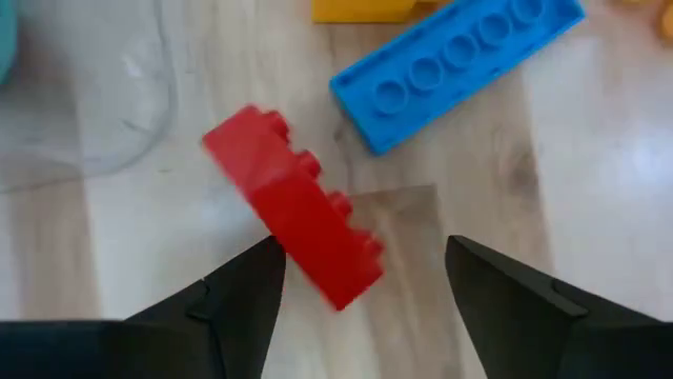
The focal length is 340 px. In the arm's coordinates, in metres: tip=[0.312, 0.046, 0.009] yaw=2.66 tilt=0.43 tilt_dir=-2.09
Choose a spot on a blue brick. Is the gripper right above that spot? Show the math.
Blue brick: pixel (428, 70)
Going straight down, the gripper lands at: (370, 252)
Offset right in the picture ≈ 0.022 m
Offset up in the picture ≈ 0.063 m
Picture right, in the arm's axes = (cos(yaw), sin(yaw)) = (cos(2.66), sin(2.66)) = (-0.886, 0.463)
Picture up, in the arm's axes = (-sin(yaw), cos(yaw)) = (-0.463, -0.886)
Move = offset right · picture right + offset up · picture up = 0.022 · (-0.886, 0.463) + 0.063 · (-0.463, -0.886) = (-0.049, -0.046) m
Target = tip + move = (0.312, 0.046) + (-0.049, -0.046) = (0.263, 0.000) m
Distance to move = √((-0.049)² + (-0.046)²) = 0.067 m
Lined up (within 0.02 m)? 0.067 ≥ 0.02, so no
